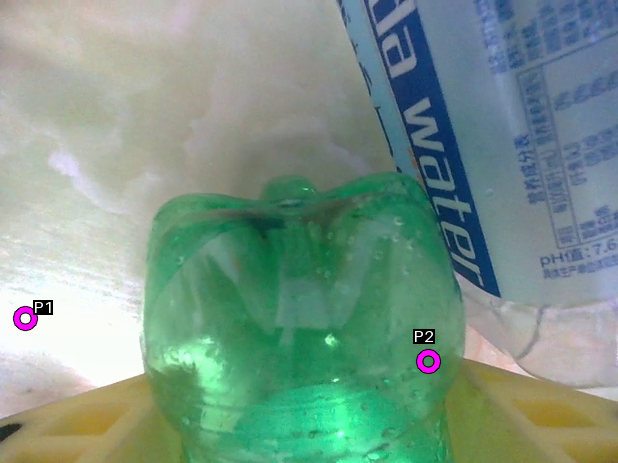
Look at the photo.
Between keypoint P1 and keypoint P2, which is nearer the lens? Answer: Keypoint P2
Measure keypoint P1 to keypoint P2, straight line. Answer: Around 10.3 cm
